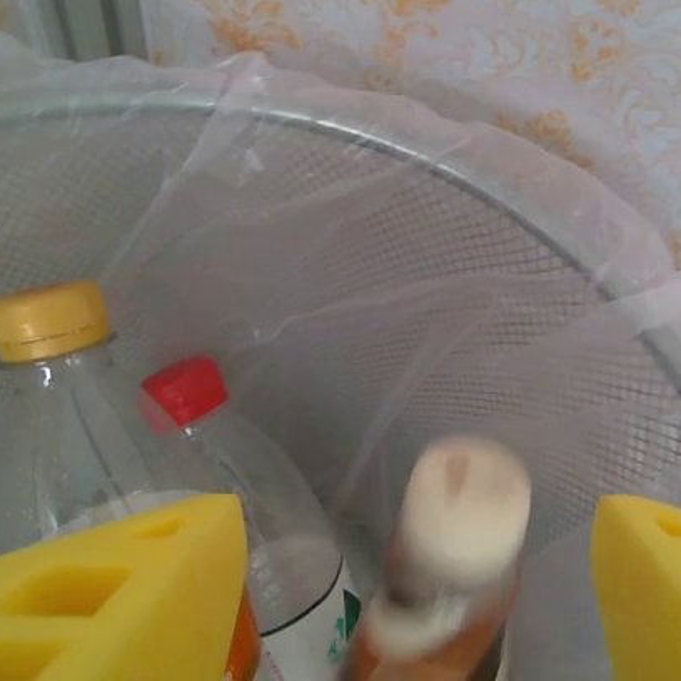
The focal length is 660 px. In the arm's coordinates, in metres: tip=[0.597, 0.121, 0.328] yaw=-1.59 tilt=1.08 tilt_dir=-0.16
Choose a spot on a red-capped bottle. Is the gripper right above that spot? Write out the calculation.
Red-capped bottle: pixel (182, 389)
Spot straight below the gripper: (297, 659)
Error right in the image: about -0.055 m
Error up in the image: about 0.084 m
Image right, in the arm's axes = (cos(yaw), sin(yaw)) = (cos(-1.59), sin(-1.59)) = (-0.019, -1.000)
Image up, in the arm's axes = (-sin(yaw), cos(yaw)) = (1.000, -0.019)
Move = error right * image right + error up * image up = -0.055 * (-0.019, -1.000) + 0.084 * (1.000, -0.019) = (0.085, 0.053) m
Target = tip + move = (0.597, 0.121) + (0.085, 0.053) = (0.682, 0.174) m
Length of the move = sqrt(0.085^2 + 0.053^2) = 0.100 m
Lined up (within 0.02 m)? 0.100 >= 0.02, so no
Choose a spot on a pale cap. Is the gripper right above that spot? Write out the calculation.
Pale cap: pixel (443, 549)
Spot straight below the gripper: (297, 659)
Error right in the image: about 0.015 m
Error up in the image: about 0.006 m
Image right, in the arm's axes = (cos(yaw), sin(yaw)) = (cos(-1.59), sin(-1.59)) = (-0.019, -1.000)
Image up, in the arm's axes = (-sin(yaw), cos(yaw)) = (1.000, -0.019)
Move = error right * image right + error up * image up = 0.015 * (-0.019, -1.000) + 0.006 * (1.000, -0.019) = (0.006, -0.015) m
Target = tip + move = (0.597, 0.121) + (0.006, -0.015) = (0.603, 0.106) m
Length of the move = sqrt(0.006^2 + (-0.015)^2) = 0.016 m
Lined up (within 0.02 m)? 0.016 < 0.02, so yes
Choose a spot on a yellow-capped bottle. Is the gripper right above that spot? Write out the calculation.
Yellow-capped bottle: pixel (49, 322)
Spot straight below the gripper: (297, 659)
Error right in the image: about -0.087 m
Error up in the image: about 0.073 m
Image right, in the arm's axes = (cos(yaw), sin(yaw)) = (cos(-1.59), sin(-1.59)) = (-0.019, -1.000)
Image up, in the arm's axes = (-sin(yaw), cos(yaw)) = (1.000, -0.019)
Move = error right * image right + error up * image up = -0.087 * (-0.019, -1.000) + 0.073 * (1.000, -0.019) = (0.075, 0.086) m
Target = tip + move = (0.597, 0.121) + (0.075, 0.086) = (0.672, 0.207) m
Length of the move = sqrt(0.075^2 + 0.086^2) = 0.114 m
Lined up (within 0.02 m)? 0.114 >= 0.02, so no
